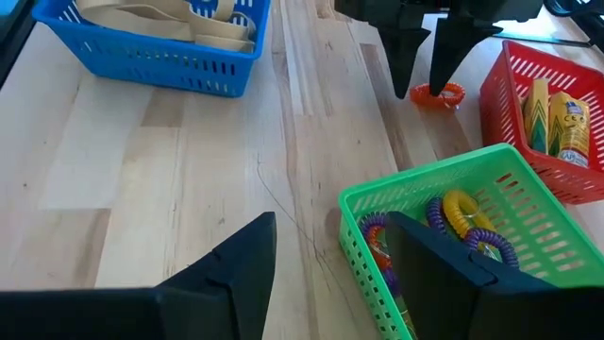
### How far do the arm's fingertips sit from the blue basket near (123, 56)?
221 mm.

### How far do the arm's fingertips sit from the green basket near (489, 171)?
185 mm.

